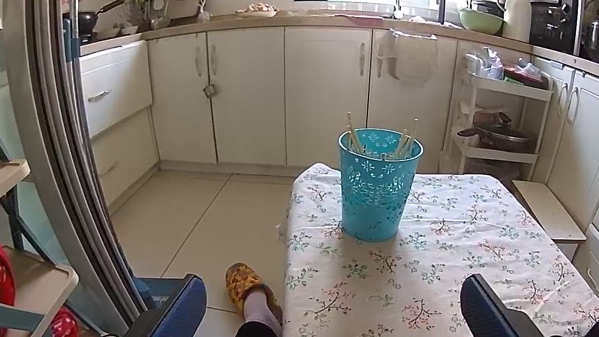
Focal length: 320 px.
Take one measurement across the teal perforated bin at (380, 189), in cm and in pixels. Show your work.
True size ≈ 19.3 cm
Opposite edges: (380, 129), (384, 240)
Apparent size = √((384 - 380)² + (240 - 129)²) = 111 px
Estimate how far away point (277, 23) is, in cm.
121.2
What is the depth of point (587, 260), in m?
0.76
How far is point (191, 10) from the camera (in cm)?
151.0
